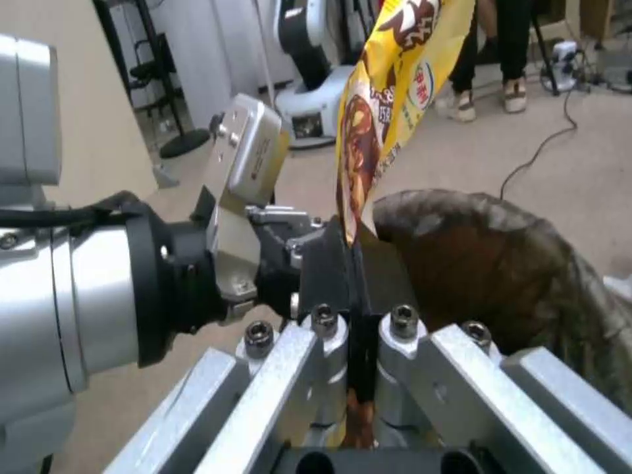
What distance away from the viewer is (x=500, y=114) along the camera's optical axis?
1668mm

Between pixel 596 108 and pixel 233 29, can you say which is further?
pixel 233 29

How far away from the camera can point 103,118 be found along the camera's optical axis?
1718 millimetres

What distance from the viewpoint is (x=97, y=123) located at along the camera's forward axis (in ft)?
5.524

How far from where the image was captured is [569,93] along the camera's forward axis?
5.348 feet

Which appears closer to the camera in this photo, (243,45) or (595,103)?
(595,103)

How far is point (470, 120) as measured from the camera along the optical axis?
1688 mm

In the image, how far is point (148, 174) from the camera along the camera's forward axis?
200.3cm

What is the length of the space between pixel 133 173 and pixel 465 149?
1.825 meters

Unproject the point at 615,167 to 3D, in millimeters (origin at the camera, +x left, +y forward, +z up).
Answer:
(-1036, 1114, 181)

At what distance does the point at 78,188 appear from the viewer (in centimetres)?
160.4

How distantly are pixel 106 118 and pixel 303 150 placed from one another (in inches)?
42.84

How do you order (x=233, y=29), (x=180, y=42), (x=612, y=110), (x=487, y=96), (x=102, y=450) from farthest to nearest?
(x=233, y=29) > (x=180, y=42) > (x=487, y=96) > (x=612, y=110) > (x=102, y=450)

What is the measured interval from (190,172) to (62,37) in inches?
33.40

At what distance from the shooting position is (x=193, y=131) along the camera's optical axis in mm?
2848

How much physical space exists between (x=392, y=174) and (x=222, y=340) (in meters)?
0.912

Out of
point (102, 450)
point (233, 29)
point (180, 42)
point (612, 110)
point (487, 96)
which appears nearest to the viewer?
point (102, 450)

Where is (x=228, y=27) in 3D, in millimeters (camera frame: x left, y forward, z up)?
(879, 3120, 1534)

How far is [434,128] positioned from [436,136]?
106 mm

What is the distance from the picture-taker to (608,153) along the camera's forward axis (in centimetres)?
118.1

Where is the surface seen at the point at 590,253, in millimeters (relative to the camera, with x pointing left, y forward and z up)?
(-741, 868, -34)

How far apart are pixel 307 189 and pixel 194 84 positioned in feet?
6.131

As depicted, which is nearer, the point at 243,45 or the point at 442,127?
the point at 442,127
